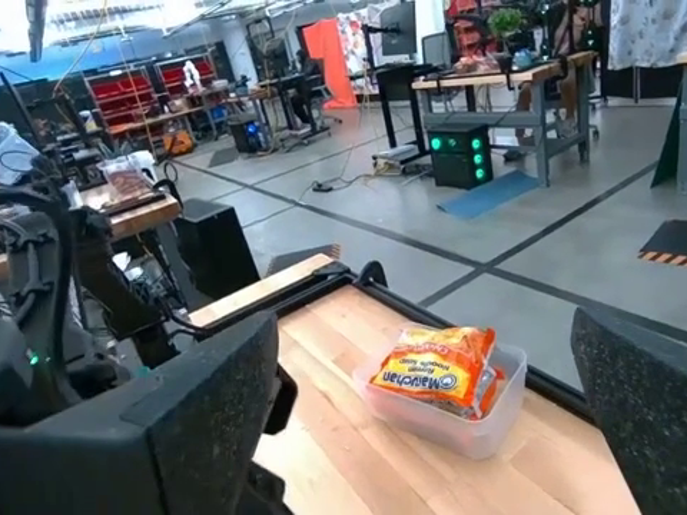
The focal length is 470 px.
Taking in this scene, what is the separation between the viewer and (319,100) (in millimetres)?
6794

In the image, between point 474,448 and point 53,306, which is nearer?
point 53,306

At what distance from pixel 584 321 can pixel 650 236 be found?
9.541 ft

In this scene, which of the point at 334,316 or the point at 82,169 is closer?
the point at 334,316

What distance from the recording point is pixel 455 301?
2.384 meters

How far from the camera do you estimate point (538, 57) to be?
342.5 centimetres

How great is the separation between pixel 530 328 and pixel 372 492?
1734mm

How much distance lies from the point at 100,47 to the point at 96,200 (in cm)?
421.7

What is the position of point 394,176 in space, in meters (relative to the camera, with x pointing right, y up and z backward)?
(0.523, 0.817, -4.663)

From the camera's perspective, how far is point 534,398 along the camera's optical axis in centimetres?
54.8

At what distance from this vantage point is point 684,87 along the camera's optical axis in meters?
2.546

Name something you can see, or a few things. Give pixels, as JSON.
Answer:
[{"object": "clear bin", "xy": [485, 419]}]

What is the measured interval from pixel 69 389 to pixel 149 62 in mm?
6336

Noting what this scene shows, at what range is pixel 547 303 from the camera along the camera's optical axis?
2.160 metres

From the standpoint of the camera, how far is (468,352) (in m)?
0.524

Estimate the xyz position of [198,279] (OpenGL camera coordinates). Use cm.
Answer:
(-86.0, -13.2, -284.9)

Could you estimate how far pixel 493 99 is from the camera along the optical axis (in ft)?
14.079

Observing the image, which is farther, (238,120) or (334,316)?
(238,120)
